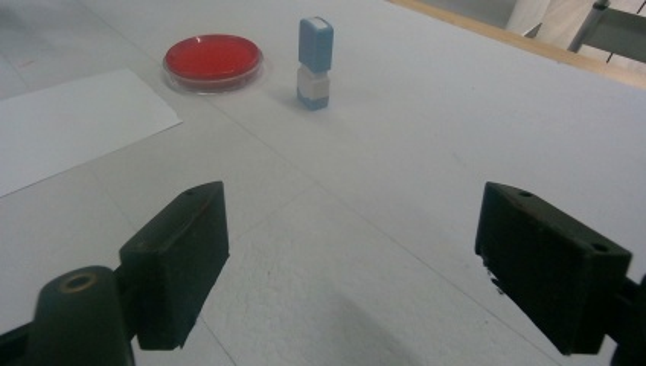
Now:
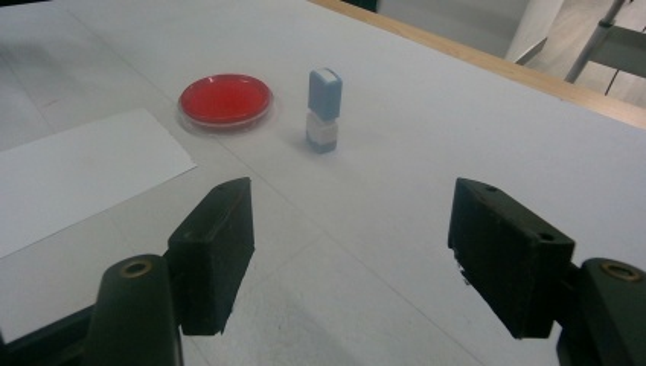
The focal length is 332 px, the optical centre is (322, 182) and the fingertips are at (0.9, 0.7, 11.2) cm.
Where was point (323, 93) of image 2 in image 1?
[313, 41]
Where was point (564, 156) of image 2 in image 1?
[563, 113]
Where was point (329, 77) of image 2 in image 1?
[320, 24]
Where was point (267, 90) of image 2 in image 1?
[256, 49]
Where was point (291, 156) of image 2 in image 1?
[282, 112]
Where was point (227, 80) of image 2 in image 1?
[214, 39]
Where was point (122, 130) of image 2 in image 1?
[104, 88]
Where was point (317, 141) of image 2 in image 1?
[309, 96]
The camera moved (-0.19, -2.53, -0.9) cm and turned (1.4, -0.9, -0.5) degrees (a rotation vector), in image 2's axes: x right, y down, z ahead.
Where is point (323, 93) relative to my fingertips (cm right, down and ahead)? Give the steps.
In image 1: (313, 41)
Lens distortion: small
With the camera's turn undone = (313, 41) rotated by (-1.4, 0.9, 0.5) degrees = (319, 50)
Disparity in y = 50 − 93 = -43 px
Pixels from centre = 50 − 182 = -132 px
Depth = (focal length × move down − pixels from centre × move ahead) / disparity = (332 × (-2.53) − (-132) × (-0.9)) / (-43) = (-839.96 − 118.8) / (-43) = -958.76 / (-43) = 22.3 cm
Right of the camera = (x − centre x) × depth / focal length = (323 − 322) × 22.3 / 332 = 0.1 cm
Down from the camera = (y − centre y) × depth / focal length = (93 − 182) × 22.3 / 332 = -6.0 cm
Offset = (right, down, depth) − fingertips = (0.1, -6.0, 22.3) − (0.9, 0.7, 11.2) = (-0.8, -6.7, 11.1) cm
Between the fingers? no
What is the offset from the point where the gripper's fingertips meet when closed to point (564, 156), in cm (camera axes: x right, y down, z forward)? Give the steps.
In image 1: (563, 113)
Lens distortion: small
With the camera's turn undone = (563, 113) rotated by (-1.4, 0.9, 0.5) degrees = (570, 123)
Disparity in y = 123 − 156 = -33 px
Pixels from centre = 123 − 182 = -59 px
Depth = (focal length × move down − pixels from centre × move ahead) / disparity = (332 × (-2.53) − (-59) × (-0.9)) / (-33) = (-839.96 − 53.1) / (-33) = -893.06 / (-33) = 27.1 cm
Right of the camera ≈ 20.0 cm
Down from the camera ≈ -2.2 cm
Offset = (right, down, depth) − fingertips = (20.0, -2.2, 27.1) − (0.9, 0.7, 11.2) = (19.1, -2.9, 15.9) cm
Between the fingers? no
